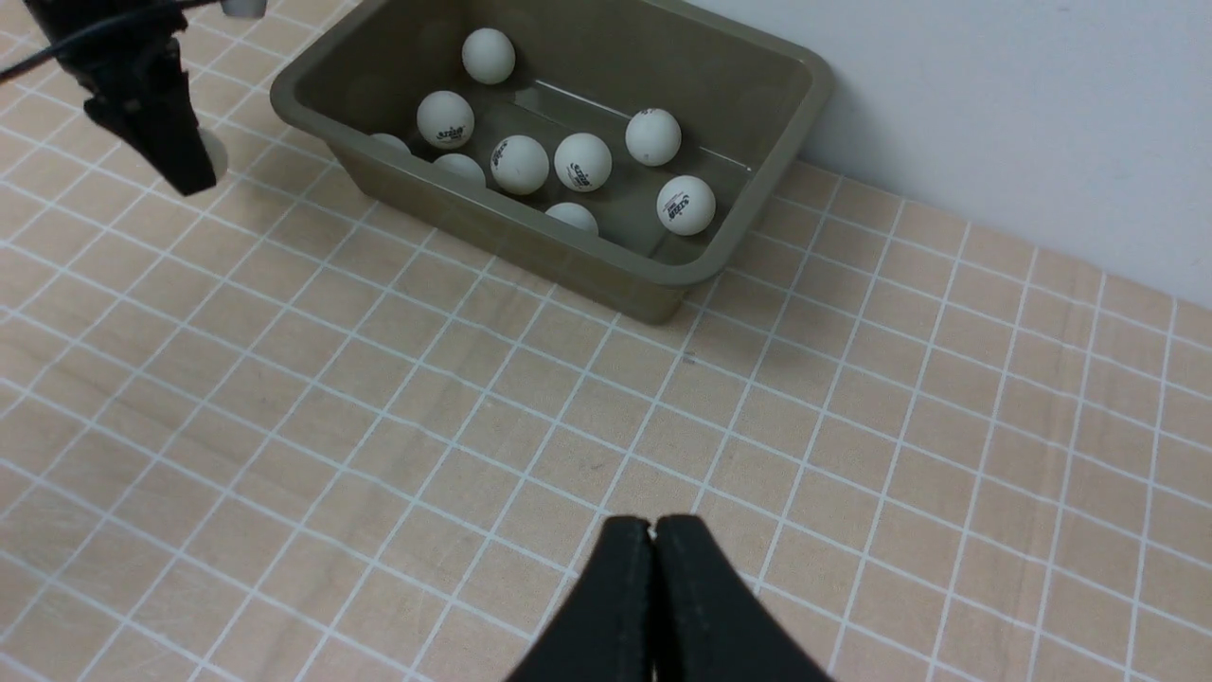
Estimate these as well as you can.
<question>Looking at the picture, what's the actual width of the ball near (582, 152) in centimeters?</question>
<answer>3.9</answer>
